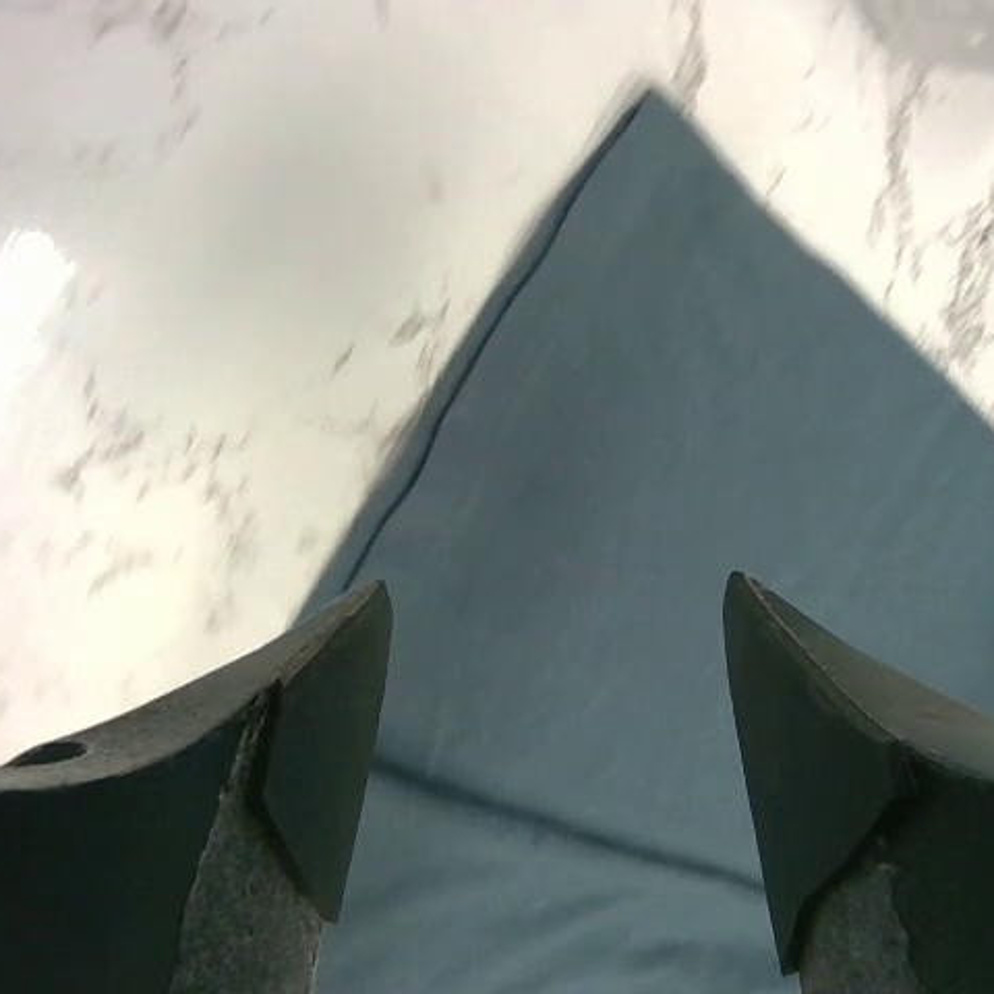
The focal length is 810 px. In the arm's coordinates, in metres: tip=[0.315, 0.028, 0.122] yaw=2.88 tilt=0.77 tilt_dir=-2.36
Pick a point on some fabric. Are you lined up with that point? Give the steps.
Fabric: pixel (671, 408)
Spot straight below the gripper: (398, 485)
Gap right in the image: about 0.098 m
Gap up in the image: about 0.017 m
Image right, in the arm's axes = (cos(yaw), sin(yaw)) = (cos(2.88), sin(2.88)) = (-0.966, 0.259)
Image up, in the arm's axes = (-sin(yaw), cos(yaw)) = (-0.259, -0.966)
Move = gap right * image right + gap up * image up = 0.098 * (-0.966, 0.259) + 0.017 * (-0.259, -0.966) = (-0.099, 0.009) m
Goal = tip + move = (0.315, 0.028) + (-0.099, 0.009) = (0.216, 0.037) m
Distance to move = sqrt((-0.099)^2 + 0.009^2) = 0.099 m
Lined up (within 0.02 m)? 0.099 >= 0.02, so no
